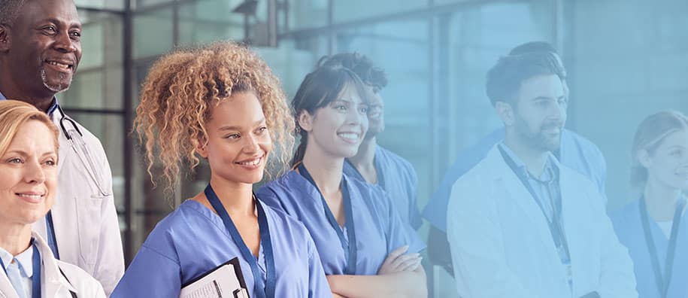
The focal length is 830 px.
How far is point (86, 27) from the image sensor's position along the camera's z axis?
24.2ft

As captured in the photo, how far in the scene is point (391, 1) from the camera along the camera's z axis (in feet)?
11.3

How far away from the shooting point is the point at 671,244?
2.69m

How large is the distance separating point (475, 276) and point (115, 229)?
1321mm

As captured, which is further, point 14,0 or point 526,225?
point 526,225

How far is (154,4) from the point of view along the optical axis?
6.72m

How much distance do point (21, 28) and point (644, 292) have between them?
2.12 m

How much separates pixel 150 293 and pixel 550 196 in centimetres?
151

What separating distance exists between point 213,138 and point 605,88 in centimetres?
142

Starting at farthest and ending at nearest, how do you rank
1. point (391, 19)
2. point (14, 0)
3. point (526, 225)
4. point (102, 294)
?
point (391, 19)
point (526, 225)
point (14, 0)
point (102, 294)

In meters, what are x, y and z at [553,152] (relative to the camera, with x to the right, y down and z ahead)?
(0.73, 0.01, 2.90)

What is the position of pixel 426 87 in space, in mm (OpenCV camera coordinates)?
(329, -244, 3287)

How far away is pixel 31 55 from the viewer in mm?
2438

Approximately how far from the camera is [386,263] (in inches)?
130

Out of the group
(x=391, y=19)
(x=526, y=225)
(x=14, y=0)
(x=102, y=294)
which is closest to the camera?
(x=102, y=294)

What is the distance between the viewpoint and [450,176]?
3213mm

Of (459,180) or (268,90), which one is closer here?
(268,90)

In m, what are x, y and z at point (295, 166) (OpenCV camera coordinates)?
(-0.20, 0.07, 3.44)

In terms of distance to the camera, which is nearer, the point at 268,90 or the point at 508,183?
the point at 268,90

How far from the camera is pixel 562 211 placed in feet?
9.42

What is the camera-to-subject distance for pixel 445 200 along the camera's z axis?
3.22m

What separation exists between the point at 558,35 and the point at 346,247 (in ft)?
3.71

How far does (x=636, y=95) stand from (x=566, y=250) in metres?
0.58
